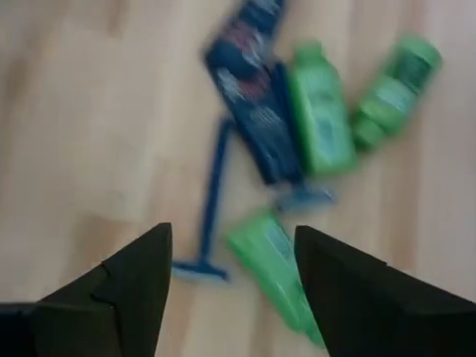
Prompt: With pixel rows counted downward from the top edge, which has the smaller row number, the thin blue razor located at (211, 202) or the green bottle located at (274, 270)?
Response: The thin blue razor.

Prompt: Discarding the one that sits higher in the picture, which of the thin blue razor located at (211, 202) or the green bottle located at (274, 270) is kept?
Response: The green bottle.

